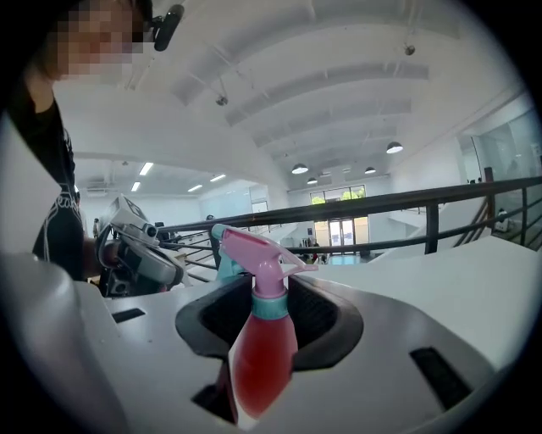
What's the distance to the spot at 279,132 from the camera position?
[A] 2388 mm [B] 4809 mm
B
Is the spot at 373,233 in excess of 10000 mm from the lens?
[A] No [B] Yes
A
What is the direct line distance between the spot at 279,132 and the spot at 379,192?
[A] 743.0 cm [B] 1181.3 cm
A
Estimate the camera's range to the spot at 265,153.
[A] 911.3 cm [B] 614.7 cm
B
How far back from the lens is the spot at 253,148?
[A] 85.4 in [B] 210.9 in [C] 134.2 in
B
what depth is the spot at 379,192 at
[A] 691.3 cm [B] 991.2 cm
A
